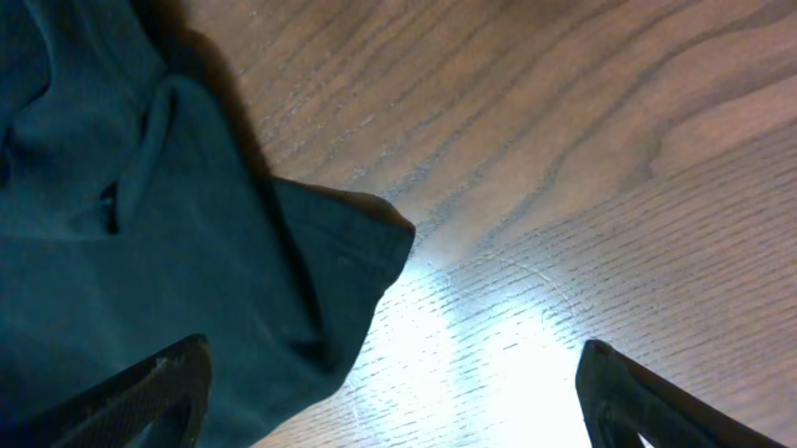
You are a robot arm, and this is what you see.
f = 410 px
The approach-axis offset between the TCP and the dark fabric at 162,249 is 4.3 in.
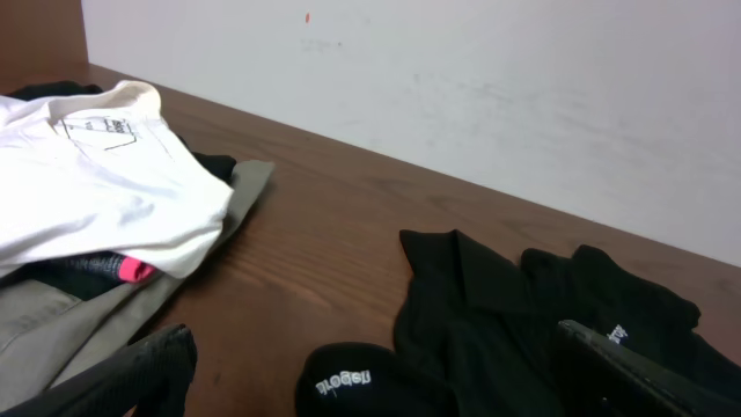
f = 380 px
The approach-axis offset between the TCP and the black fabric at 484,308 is 8.2 in.
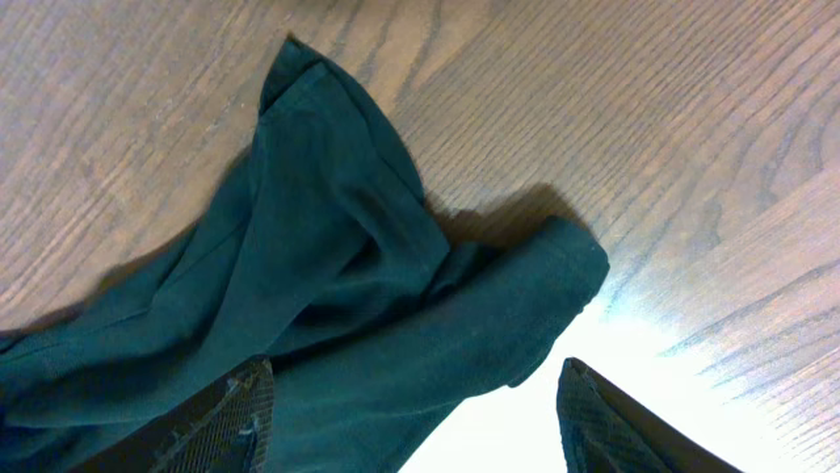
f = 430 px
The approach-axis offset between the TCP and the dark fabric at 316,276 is 5.1 in.
